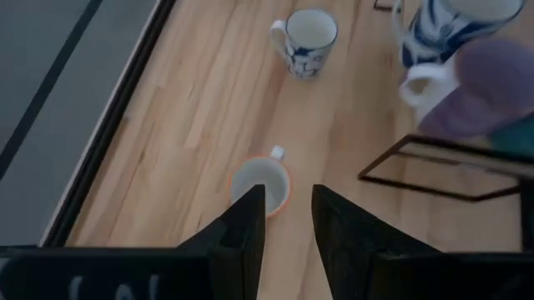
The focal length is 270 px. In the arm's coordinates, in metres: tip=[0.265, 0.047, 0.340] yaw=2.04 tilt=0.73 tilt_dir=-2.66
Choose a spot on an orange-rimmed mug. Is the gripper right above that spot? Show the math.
Orange-rimmed mug: at (262, 170)
Where the gripper would land: (279, 246)
Error right in the picture ≈ -0.024 m
Error up in the picture ≈ 0.096 m
Picture right, in the arm's axes = (cos(yaw), sin(yaw)) = (cos(2.04), sin(2.04)) = (-0.452, 0.892)
Picture up, in the arm's axes = (-sin(yaw), cos(yaw)) = (-0.892, -0.452)
Move = error right × picture right + error up × picture up = -0.024 × (-0.452, 0.892) + 0.096 × (-0.892, -0.452) = (-0.075, -0.065) m
Target = tip + move = (0.265, 0.047) + (-0.075, -0.065) = (0.190, -0.018) m
Distance to move = √((-0.075)² + (-0.065)²) = 0.099 m
Lined up (within 0.02 m)? 0.099 ≥ 0.02, so no
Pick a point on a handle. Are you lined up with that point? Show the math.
Handle: at (425, 71)
Where the gripper would land: (279, 246)
Error right in the picture ≈ 0.147 m
Error up in the picture ≈ 0.157 m
Picture right, in the arm's axes = (cos(yaw), sin(yaw)) = (cos(2.04), sin(2.04)) = (-0.452, 0.892)
Picture up, in the arm's axes = (-sin(yaw), cos(yaw)) = (-0.892, -0.452)
Move = error right × picture right + error up × picture up = 0.147 × (-0.452, 0.892) + 0.157 × (-0.892, -0.452) = (-0.206, 0.060) m
Target = tip + move = (0.265, 0.047) + (-0.206, 0.060) = (0.059, 0.107) m
Distance to move = √((-0.206)² + 0.060²) = 0.215 m
Lined up (within 0.02 m)? 0.215 ≥ 0.02, so no
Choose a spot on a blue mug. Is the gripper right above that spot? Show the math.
Blue mug: at (449, 21)
Where the gripper would land: (279, 246)
Error right in the picture ≈ 0.181 m
Error up in the picture ≈ 0.215 m
Picture right, in the arm's axes = (cos(yaw), sin(yaw)) = (cos(2.04), sin(2.04)) = (-0.452, 0.892)
Picture up, in the arm's axes = (-sin(yaw), cos(yaw)) = (-0.892, -0.452)
Move = error right × picture right + error up × picture up = 0.181 × (-0.452, 0.892) + 0.215 × (-0.892, -0.452) = (-0.274, 0.064) m
Target = tip + move = (0.265, 0.047) + (-0.274, 0.064) = (-0.009, 0.111) m
Distance to move = √((-0.274)² + 0.064²) = 0.281 m
Lined up (within 0.02 m)? 0.281 ≥ 0.02, so no
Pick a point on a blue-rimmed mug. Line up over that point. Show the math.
Blue-rimmed mug: at (309, 28)
Where the gripper would land: (279, 246)
Error right in the picture ≈ 0.054 m
Error up in the picture ≈ 0.353 m
Picture right, in the arm's axes = (cos(yaw), sin(yaw)) = (cos(2.04), sin(2.04)) = (-0.452, 0.892)
Picture up, in the arm's axes = (-sin(yaw), cos(yaw)) = (-0.892, -0.452)
Move = error right × picture right + error up × picture up = 0.054 × (-0.452, 0.892) + 0.353 × (-0.892, -0.452) = (-0.339, -0.111) m
Target = tip + move = (0.265, 0.047) + (-0.339, -0.111) = (-0.074, -0.064) m
Distance to move = √((-0.339)² + (-0.111)²) = 0.357 m
Lined up before the move (within 0.02 m)? 0.357 ≥ 0.02, so no
